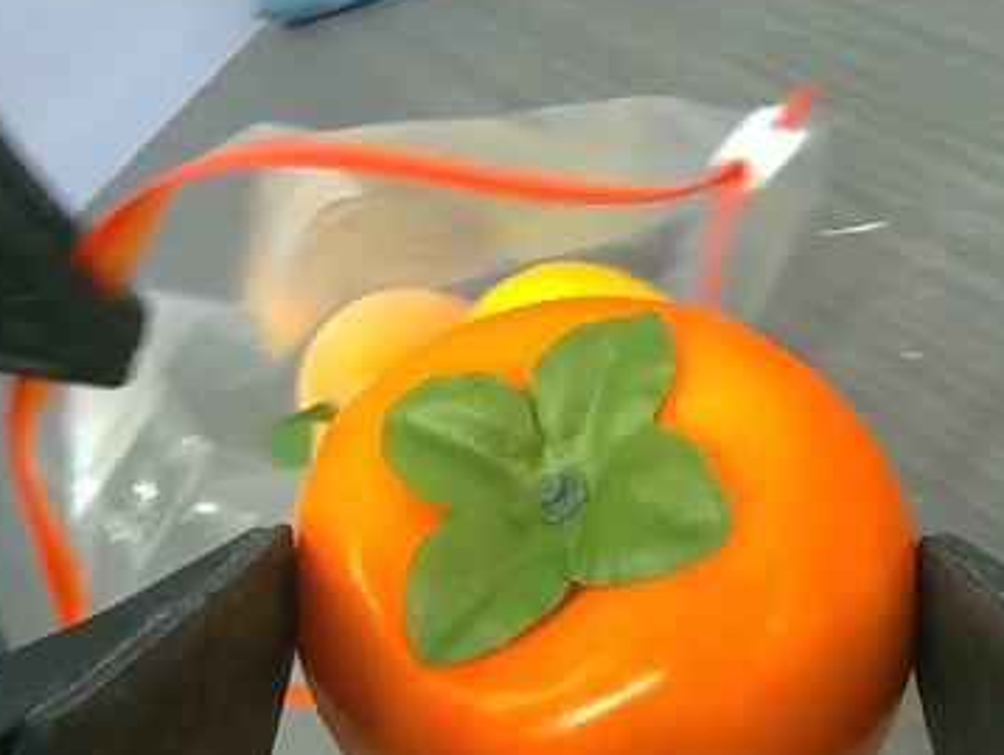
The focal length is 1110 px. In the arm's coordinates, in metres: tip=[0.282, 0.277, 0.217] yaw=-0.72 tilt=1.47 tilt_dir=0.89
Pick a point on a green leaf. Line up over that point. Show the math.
Green leaf: at (652, 517)
Where the gripper would land: (599, 557)
Error right in the picture ≈ 0.016 m
Error up in the picture ≈ -0.008 m (as if seen from straight overhead; perspective puts the point's pixel above the landing spot)
Picture right, in the arm's axes = (cos(yaw), sin(yaw)) = (cos(-0.72), sin(-0.72)) = (0.752, -0.659)
Picture up, in the arm's axes = (-sin(yaw), cos(yaw)) = (0.659, 0.752)
Move = error right × picture right + error up × picture up = 0.016 × (0.752, -0.659) + (-0.008) × (0.659, 0.752) = (0.007, -0.017) m
New position = tip + move = (0.282, 0.277) + (0.007, -0.017) = (0.289, 0.260) m
Length of the move = √(0.007² + (-0.017)²) = 0.018 m
Lined up already (within 0.02 m)? 0.018 < 0.02, so yes
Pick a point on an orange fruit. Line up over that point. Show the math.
Orange fruit: at (660, 733)
Where the gripper would land: (599, 557)
Error right in the picture ≈ 0.015 m
Error up in the picture ≈ -0.031 m
Picture right, in the arm's axes = (cos(yaw), sin(yaw)) = (cos(-0.72), sin(-0.72)) = (0.752, -0.659)
Picture up, in the arm's axes = (-sin(yaw), cos(yaw)) = (0.659, 0.752)
Move = error right × picture right + error up × picture up = 0.015 × (0.752, -0.659) + (-0.031) × (0.659, 0.752) = (-0.009, -0.033) m
New position = tip + move = (0.282, 0.277) + (-0.009, -0.033) = (0.273, 0.244) m
Length of the move = √((-0.009)² + (-0.033)²) = 0.034 m
Lined up already (within 0.02 m)? 0.034 ≥ 0.02, so no
